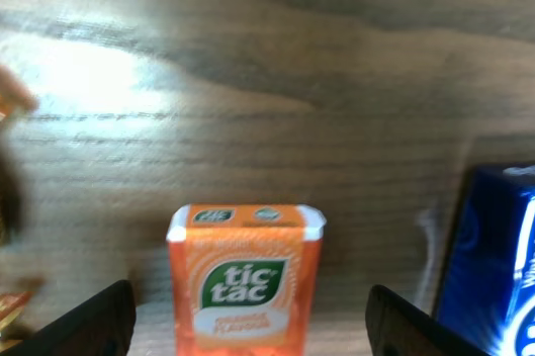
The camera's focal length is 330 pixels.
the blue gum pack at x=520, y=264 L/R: Right.
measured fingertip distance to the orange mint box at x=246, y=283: 16 millimeters.
